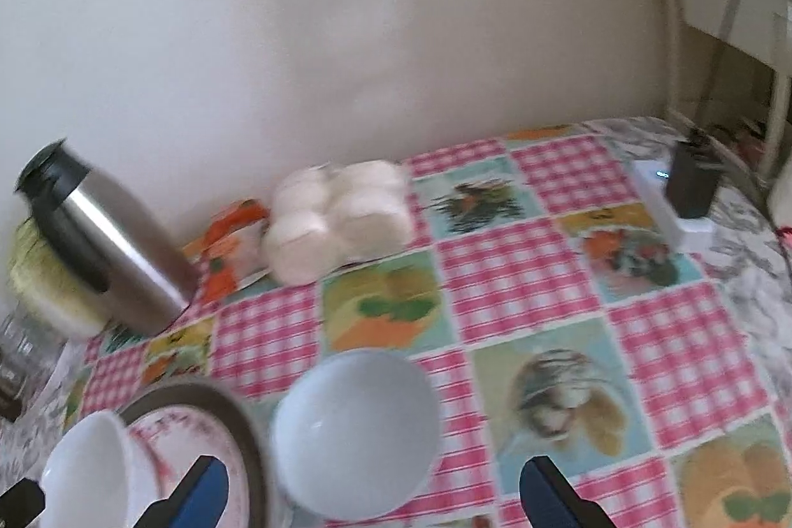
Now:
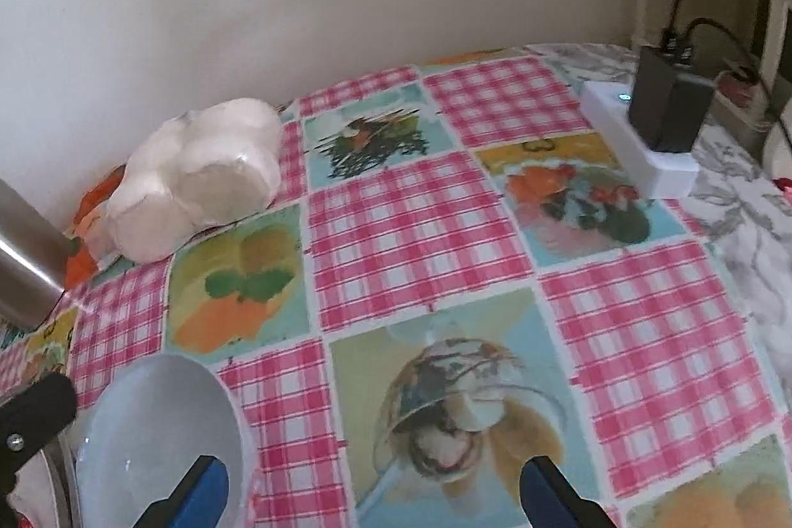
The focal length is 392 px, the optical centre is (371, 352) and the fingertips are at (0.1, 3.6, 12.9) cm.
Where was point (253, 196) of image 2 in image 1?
[398, 241]
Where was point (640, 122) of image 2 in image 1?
[672, 197]
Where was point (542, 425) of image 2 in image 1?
[613, 403]
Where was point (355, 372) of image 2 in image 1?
[490, 371]
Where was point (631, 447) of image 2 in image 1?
[670, 417]
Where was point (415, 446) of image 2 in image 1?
[533, 418]
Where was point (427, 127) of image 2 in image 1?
[519, 196]
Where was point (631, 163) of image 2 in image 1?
[666, 227]
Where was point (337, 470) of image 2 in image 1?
[480, 436]
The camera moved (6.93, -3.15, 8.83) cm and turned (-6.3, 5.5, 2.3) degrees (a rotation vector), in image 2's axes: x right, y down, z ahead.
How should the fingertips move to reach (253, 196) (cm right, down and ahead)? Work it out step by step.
In image 1: (398, 241)
Lens distortion: too large to triangulate
Estimated depth ≈ 25.7 cm
Right of the camera ≈ -8.4 cm
Down from the camera ≈ -11.3 cm
Offset = (right, down, depth) - fingertips = (-8.4, -11.3, 25.7) - (0.1, 3.6, 12.9) = (-8.5, -14.9, 12.8) cm
Between the fingers? no
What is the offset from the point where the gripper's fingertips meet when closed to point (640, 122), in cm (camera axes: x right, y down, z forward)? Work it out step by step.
In image 1: (672, 197)
Lens distortion: too large to triangulate
Estimated depth ≈ 18.0 cm
Right of the camera ≈ 17.9 cm
Down from the camera ≈ -15.3 cm
Offset = (right, down, depth) - fingertips = (17.9, -15.3, 18.0) - (0.1, 3.6, 12.9) = (17.8, -18.9, 5.1) cm
Between the fingers? no
